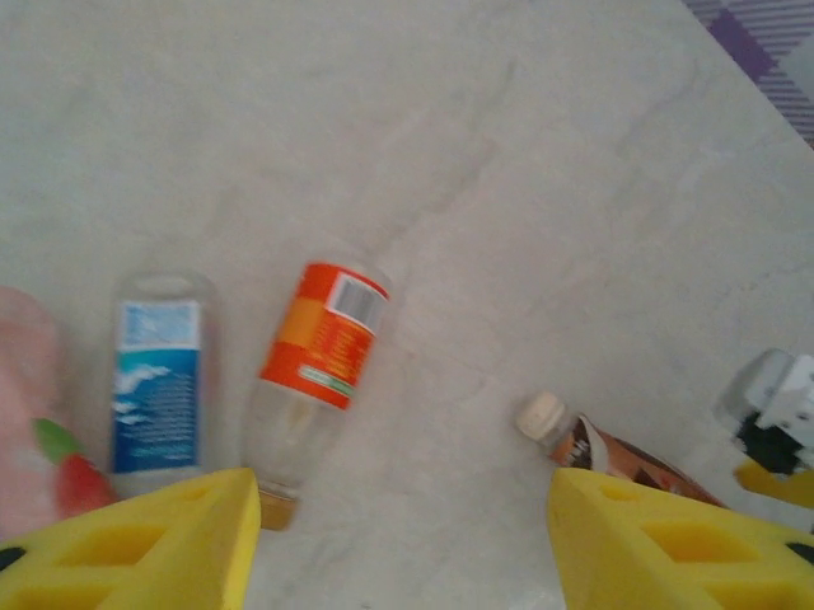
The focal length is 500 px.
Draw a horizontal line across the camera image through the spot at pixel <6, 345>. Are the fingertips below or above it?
below
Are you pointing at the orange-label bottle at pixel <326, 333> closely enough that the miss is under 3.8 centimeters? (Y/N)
N
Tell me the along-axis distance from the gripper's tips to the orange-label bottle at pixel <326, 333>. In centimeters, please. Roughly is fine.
18
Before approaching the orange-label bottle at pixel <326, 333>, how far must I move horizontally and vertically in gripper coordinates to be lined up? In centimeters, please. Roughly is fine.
left: 4, down: 6
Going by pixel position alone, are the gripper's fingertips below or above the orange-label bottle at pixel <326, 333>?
below
